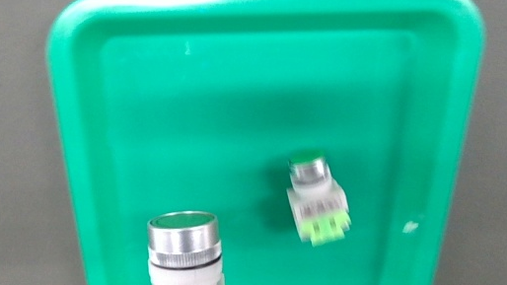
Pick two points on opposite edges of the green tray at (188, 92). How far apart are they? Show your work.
Real span ≈ 27.1 cm
Edges: (58, 118), (451, 191)
Apparent span = √((451 - 58)² + (191 - 118)²) = 400 px
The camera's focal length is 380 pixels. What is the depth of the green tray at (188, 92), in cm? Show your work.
Distance = focal length × real span / apparent span = 380 × 27.1 / 400 = 25.7 cm
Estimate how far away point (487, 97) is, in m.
0.270
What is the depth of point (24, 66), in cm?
26.1
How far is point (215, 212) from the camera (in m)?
0.301
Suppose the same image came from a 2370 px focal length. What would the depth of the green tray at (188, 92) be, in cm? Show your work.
Distance = focal length × real span / apparent span = 2370 × 27.1 / 400 = 160.6 cm
